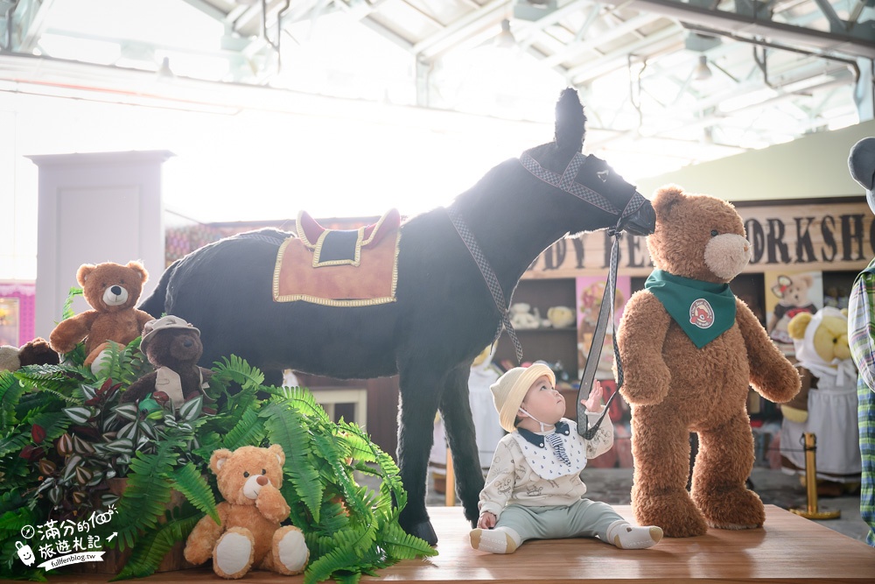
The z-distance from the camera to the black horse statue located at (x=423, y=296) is 2.519 m.
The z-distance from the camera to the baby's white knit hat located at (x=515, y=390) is 2.583 m.
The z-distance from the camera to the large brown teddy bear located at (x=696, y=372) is 2.723 m.
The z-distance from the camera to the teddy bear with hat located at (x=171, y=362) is 2.374 m.
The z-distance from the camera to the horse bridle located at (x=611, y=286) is 2.603 m.
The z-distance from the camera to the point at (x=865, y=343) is 2.526 m.
